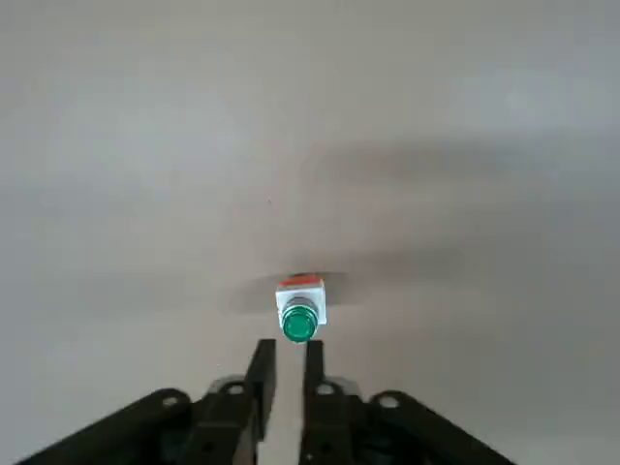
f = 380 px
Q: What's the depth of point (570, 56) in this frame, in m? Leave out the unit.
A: 0.291
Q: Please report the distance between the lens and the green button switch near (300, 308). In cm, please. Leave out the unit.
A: 26.5
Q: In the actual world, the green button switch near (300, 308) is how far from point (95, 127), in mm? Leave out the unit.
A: 224
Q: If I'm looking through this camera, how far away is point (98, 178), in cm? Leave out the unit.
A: 31.5
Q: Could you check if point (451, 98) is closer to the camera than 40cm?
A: Yes.
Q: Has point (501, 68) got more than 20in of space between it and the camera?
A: No.
